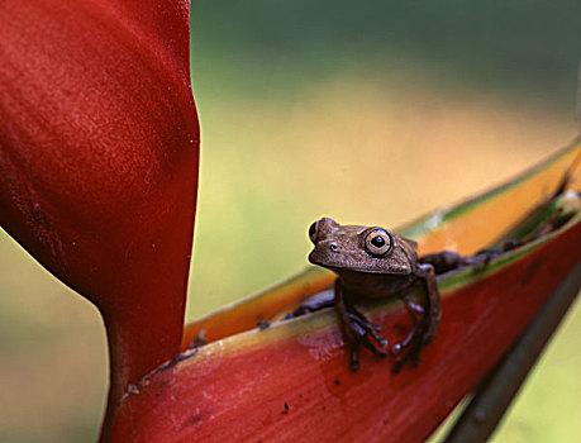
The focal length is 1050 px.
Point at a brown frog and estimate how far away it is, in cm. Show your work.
Position in the image: (372, 280)
Edges: (328, 218), (418, 362)
Span in the image = √((418 - 328)² + (362 - 218)²) = 170 px
True span ≈ 2.3 cm
Depth = focal length × true span / span in the image = 1050 × 2.3 / 170 = 14.2 cm
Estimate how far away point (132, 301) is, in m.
0.12
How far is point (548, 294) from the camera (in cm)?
15.9
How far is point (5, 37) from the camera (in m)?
0.10
